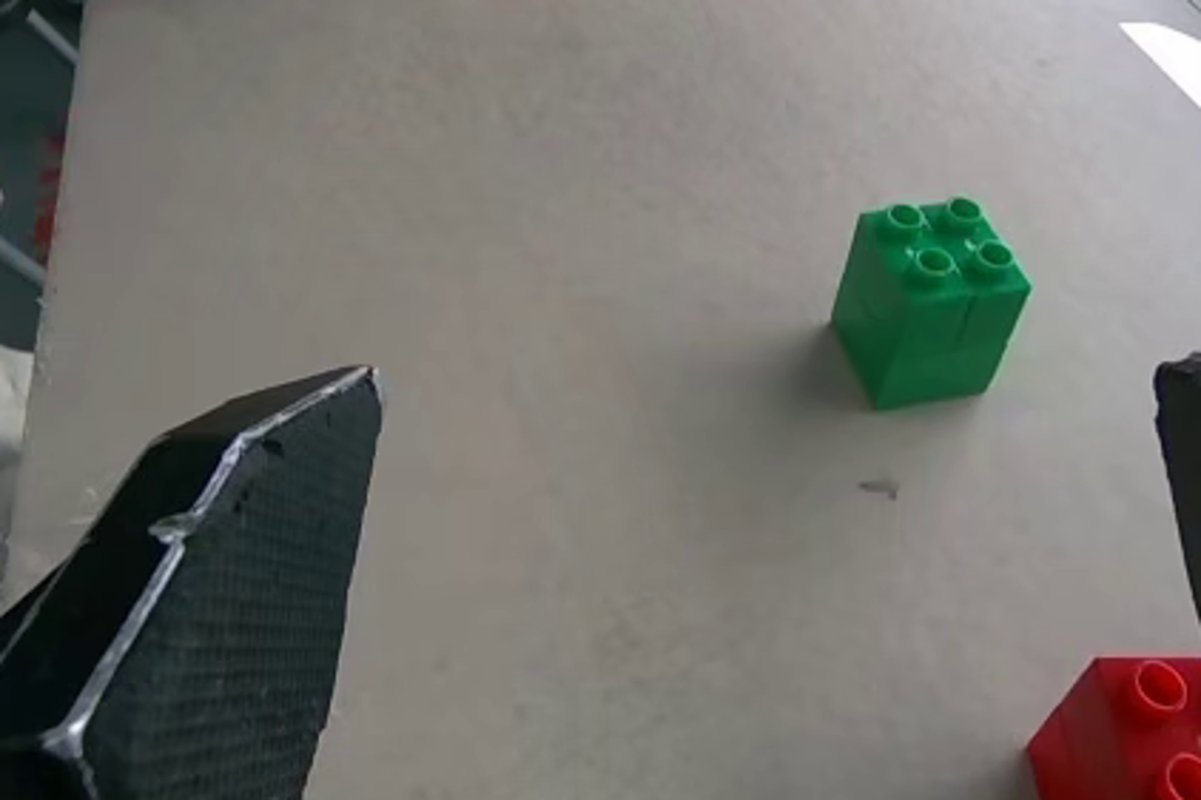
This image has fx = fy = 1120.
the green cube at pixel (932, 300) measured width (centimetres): 5
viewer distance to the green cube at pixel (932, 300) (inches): 9
